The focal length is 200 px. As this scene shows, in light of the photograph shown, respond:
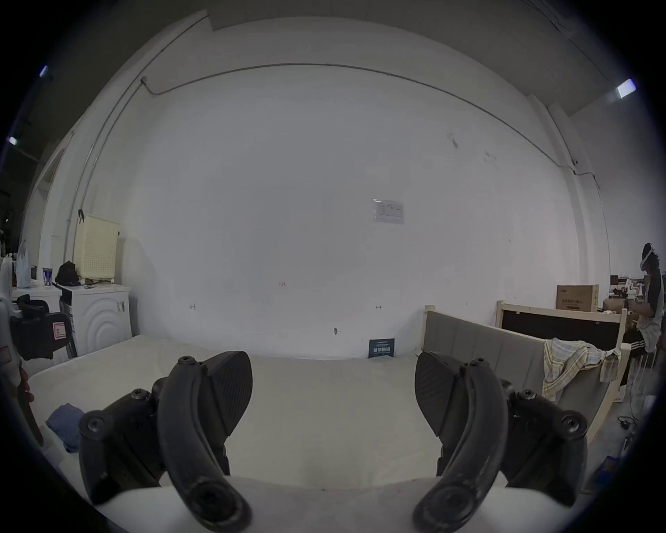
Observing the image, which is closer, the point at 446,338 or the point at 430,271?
the point at 446,338

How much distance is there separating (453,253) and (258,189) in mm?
1474

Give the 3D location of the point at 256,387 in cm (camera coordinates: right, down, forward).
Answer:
(-33.7, 53.2, 72.7)

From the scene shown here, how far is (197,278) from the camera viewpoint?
3.705 feet

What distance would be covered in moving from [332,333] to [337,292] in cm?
26.5

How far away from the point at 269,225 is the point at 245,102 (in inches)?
48.65

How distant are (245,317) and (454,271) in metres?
1.496

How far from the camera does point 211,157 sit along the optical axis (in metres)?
1.176

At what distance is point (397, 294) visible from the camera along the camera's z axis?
1.245 m

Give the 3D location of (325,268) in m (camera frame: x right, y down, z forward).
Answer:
(-0.048, 0.012, 1.212)

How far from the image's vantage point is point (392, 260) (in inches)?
49.47

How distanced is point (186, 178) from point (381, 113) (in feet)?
5.486

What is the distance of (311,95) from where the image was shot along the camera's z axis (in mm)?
1272

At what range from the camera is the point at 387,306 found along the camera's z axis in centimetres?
123.3

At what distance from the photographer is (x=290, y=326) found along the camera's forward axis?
116.7 centimetres

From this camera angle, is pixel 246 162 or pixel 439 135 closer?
pixel 246 162

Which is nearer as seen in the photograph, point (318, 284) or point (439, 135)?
point (318, 284)

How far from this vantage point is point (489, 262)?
1343 millimetres

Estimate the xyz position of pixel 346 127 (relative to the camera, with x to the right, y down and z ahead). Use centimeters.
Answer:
(10.6, -107.9, 128.2)

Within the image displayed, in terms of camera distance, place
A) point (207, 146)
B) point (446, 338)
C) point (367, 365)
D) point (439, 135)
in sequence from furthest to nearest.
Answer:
point (439, 135) → point (207, 146) → point (367, 365) → point (446, 338)

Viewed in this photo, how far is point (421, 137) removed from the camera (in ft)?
4.421

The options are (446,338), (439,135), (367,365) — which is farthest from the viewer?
(439,135)

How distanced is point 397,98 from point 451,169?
33.66 inches
